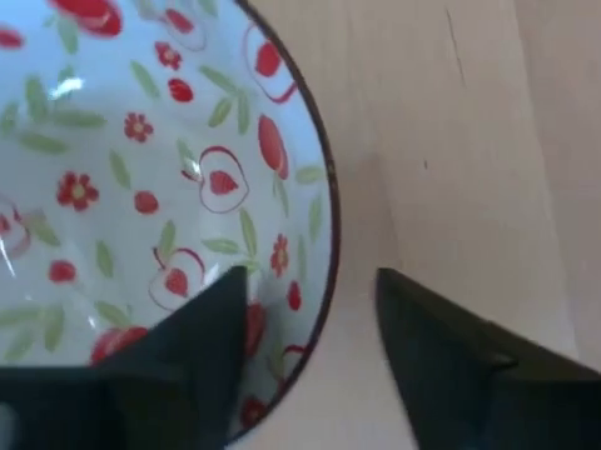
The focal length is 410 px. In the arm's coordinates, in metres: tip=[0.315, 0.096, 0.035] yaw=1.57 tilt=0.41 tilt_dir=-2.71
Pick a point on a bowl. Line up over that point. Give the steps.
Bowl: at (104, 154)
Where the gripper would land: (315, 290)
Gap right in the picture: about -0.069 m
Gap up in the picture: about 0.040 m
Picture right, in the arm's axes = (cos(yaw), sin(yaw)) = (cos(1.57), sin(1.57)) = (0.001, 1.000)
Picture up, in the arm's axes = (-sin(yaw), cos(yaw)) = (-1.000, 0.001)
Move = gap right * picture right + gap up * picture up = -0.069 * (0.001, 1.000) + 0.040 * (-1.000, 0.001) = (-0.040, -0.069) m
New position = tip + move = (0.315, 0.096) + (-0.040, -0.069) = (0.275, 0.027) m
Distance to move = sqrt((-0.040)^2 + (-0.069)^2) = 0.080 m
Lined up before the move (within 0.02 m)? 0.080 >= 0.02, so no
